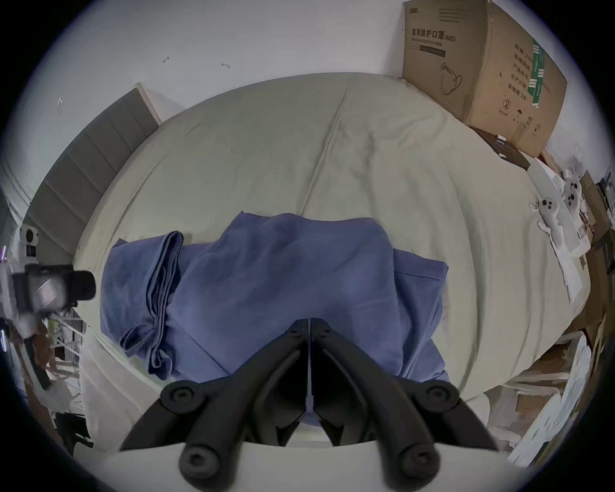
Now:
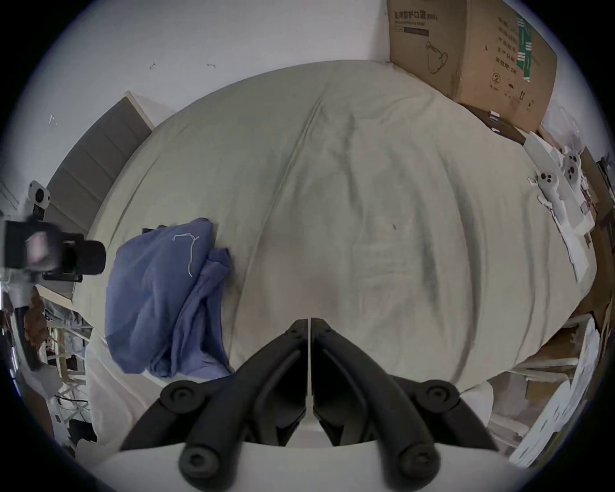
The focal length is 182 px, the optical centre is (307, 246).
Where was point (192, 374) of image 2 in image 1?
hidden
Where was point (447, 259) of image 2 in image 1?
[457, 283]
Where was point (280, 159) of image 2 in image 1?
[301, 173]
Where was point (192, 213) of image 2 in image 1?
[206, 219]
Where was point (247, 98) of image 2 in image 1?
[262, 104]
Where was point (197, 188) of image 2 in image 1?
[211, 193]
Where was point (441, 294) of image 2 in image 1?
[450, 315]
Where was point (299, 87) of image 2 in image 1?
[315, 99]
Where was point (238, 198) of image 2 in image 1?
[258, 209]
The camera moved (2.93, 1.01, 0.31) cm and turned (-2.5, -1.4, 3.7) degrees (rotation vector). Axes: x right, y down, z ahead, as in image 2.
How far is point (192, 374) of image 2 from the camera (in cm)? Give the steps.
Match in image 1: hidden, so can't triangulate
Estimated depth ≈ 12.9 cm
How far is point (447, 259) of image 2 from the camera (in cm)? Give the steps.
Match in image 1: (457, 283)
Lens distortion: too large to triangulate
Estimated depth ≈ 14.6 cm
